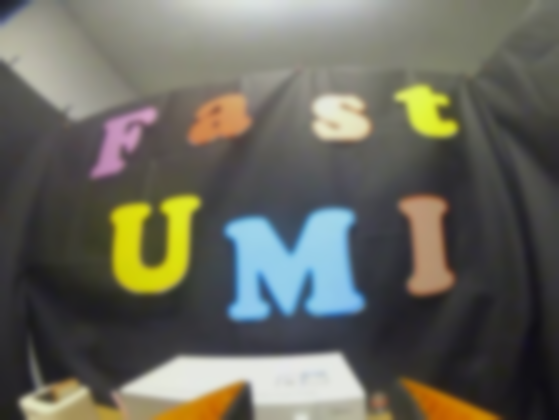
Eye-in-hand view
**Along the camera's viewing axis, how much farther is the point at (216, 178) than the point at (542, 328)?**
Approximately 40.1cm.

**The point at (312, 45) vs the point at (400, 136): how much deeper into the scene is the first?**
Approximately 99.9cm.

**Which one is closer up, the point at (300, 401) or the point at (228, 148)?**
The point at (300, 401).

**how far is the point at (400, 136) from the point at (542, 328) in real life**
Approximately 75.7cm.

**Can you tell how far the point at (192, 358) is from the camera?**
Approximately 56.2cm.

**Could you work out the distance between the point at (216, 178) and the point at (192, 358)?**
Approximately 56.4cm.

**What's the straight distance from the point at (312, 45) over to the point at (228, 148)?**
Approximately 153.8cm.

